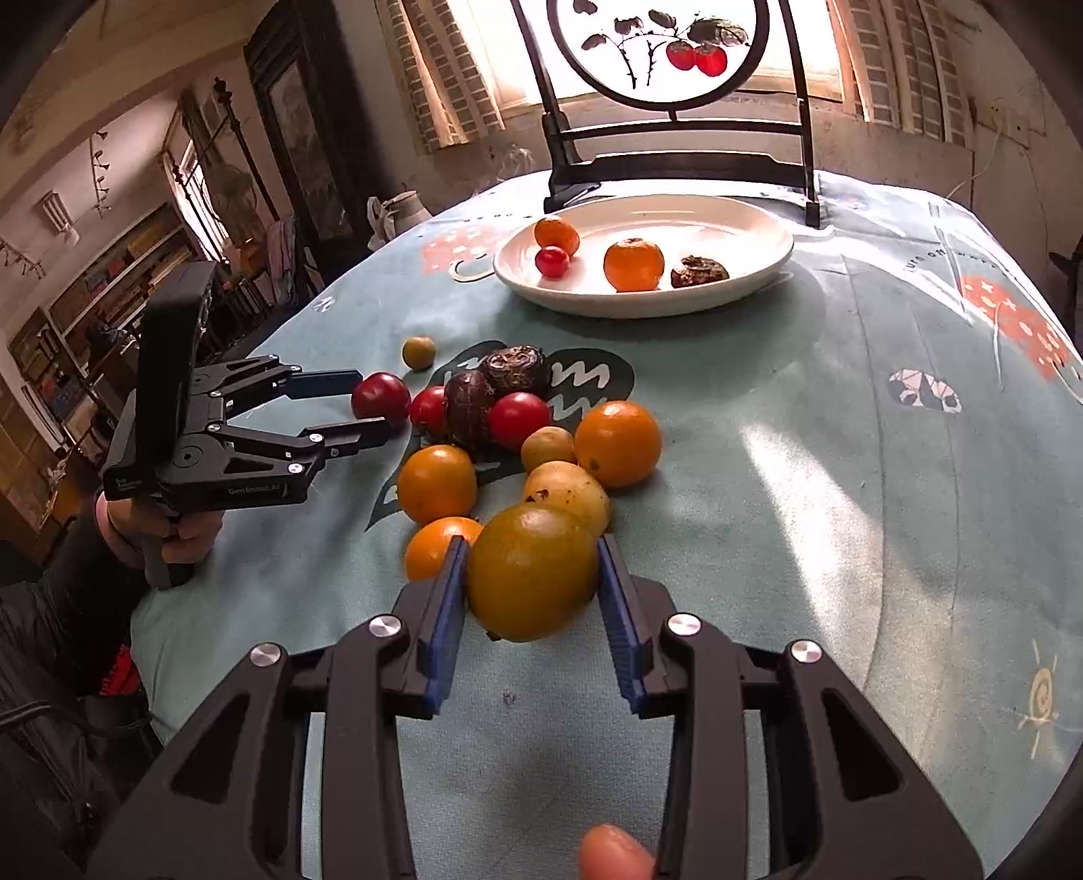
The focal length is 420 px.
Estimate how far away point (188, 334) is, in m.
0.126
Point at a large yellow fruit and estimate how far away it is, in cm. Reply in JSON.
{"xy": [532, 563], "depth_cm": 10.1}
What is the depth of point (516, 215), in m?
0.526
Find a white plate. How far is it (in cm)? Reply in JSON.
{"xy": [742, 236], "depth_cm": 31.7}
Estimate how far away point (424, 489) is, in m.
0.181
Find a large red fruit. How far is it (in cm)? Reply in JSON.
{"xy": [516, 413], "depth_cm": 20.7}
